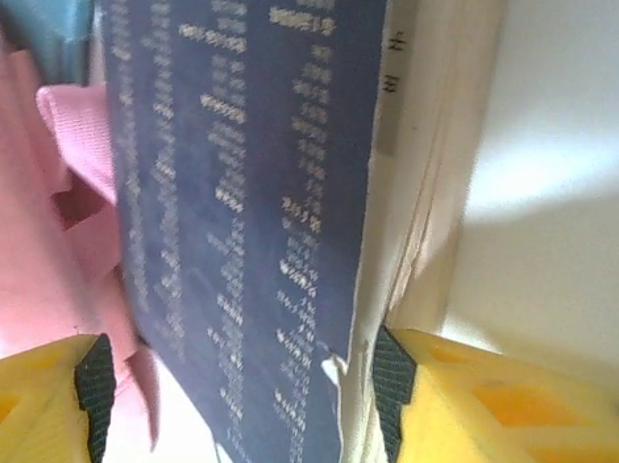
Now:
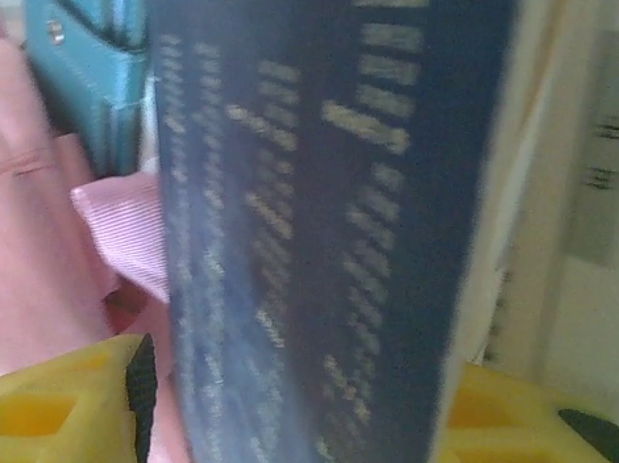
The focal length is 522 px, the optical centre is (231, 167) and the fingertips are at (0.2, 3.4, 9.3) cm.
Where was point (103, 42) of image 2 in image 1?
out of view
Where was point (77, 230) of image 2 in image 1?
[26, 131]
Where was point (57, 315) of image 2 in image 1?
[5, 198]
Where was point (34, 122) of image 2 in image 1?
out of view
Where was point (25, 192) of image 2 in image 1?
out of view
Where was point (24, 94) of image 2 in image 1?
out of view
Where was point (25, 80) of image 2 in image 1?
out of view
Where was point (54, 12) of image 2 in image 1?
out of view
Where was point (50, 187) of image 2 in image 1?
[3, 94]
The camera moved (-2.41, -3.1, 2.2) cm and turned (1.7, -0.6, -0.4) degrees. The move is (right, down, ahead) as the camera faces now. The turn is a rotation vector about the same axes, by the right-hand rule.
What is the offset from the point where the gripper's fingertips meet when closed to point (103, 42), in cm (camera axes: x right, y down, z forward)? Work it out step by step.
Same point in image 1: out of view, so can't triangulate
Estimated depth ≈ 16.8 cm
Right of the camera = (x − centre x) × depth ÷ focal length = (103 − 231) × 16.8 ÷ 522 = -4.1 cm
Down from the camera = (y − centre y) × depth ÷ focal length = (42 − 167) × 16.8 ÷ 522 = -4.0 cm
From the fingertips = (right, down, depth) − fingertips = (-4.1, -4.0, 16.8) − (0.2, 3.4, 9.3) = (-4.3, -7.4, 7.5) cm
Would the fingertips close on that exact spot? no
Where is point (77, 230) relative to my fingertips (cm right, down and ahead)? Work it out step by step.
Same point in image 1: (26, 131)
Lens distortion: small
With the camera's turn undone = (26, 131) rotated by (-1.7, 0.6, 0.4) degrees = (33, 145)
Parallax in y = 145 − 230 = -85 px
Pixels from centre = 145 − 167 = -22 px
Depth = (focal length × move down − pixels from centre × move ahead) ÷ parallax = (522 × (-3.1) − (-22) × 2.2) ÷ (-85) = (-1618.2 − (-48.4)) ÷ (-85) = -1569.8 ÷ (-85) = 18.5 cm
Right of the camera = (x − centre x) × depth ÷ focal length = (77 − 231) × 18.5 ÷ 522 = -5.5 cm
Down from the camera = (y − centre y) × depth ÷ focal length = (230 − 167) × 18.5 ÷ 522 = 2.2 cm
From the fingertips = (right, down, depth) − fingertips = (-5.5, 2.2, 18.5) − (0.2, 3.4, 9.3) = (-5.7, -1.2, 9.2) cm
Would the fingertips close on that exact spot? no
